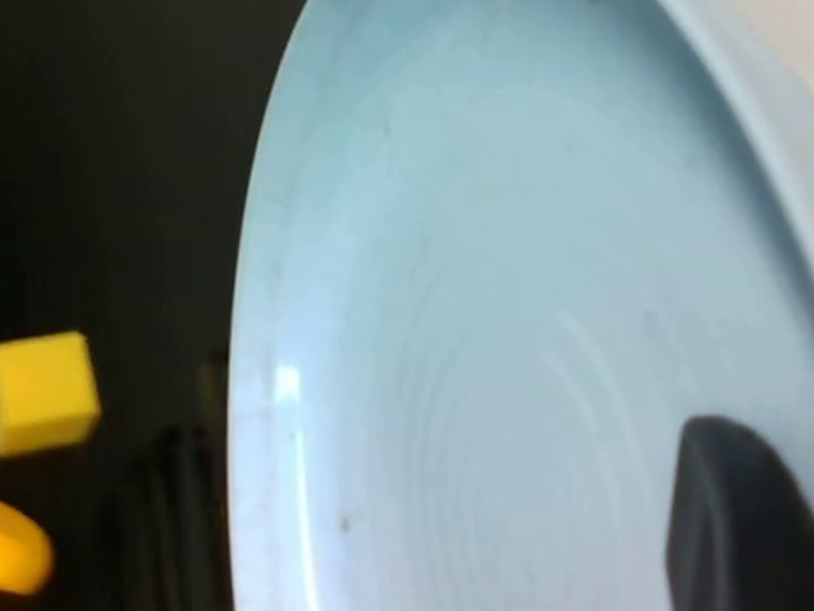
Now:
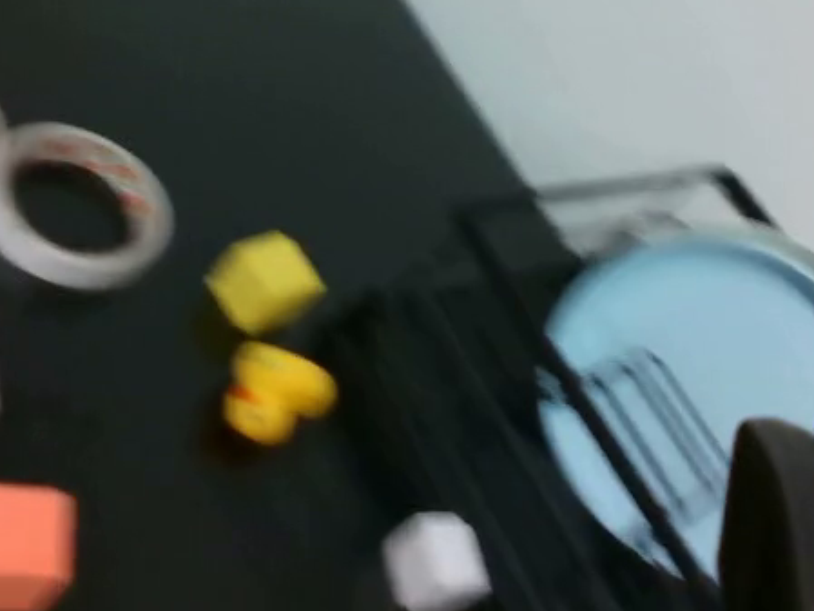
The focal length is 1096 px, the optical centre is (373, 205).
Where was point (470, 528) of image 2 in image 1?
out of view
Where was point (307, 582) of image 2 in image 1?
out of view
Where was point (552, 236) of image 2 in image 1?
hidden
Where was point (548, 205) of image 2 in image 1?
hidden
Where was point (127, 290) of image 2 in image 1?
out of view
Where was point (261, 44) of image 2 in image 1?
[216, 61]
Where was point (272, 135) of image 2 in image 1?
[175, 183]
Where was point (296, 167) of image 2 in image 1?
[191, 230]
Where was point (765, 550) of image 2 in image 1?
on the gripper
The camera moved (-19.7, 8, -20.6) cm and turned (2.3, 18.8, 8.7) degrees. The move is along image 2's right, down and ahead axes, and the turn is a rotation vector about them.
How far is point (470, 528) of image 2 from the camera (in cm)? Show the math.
In image 1: out of view, so can't triangulate
Depth ≈ 54.1 cm
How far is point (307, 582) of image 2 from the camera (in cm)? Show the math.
In image 1: out of view, so can't triangulate
Depth ≈ 50.3 cm
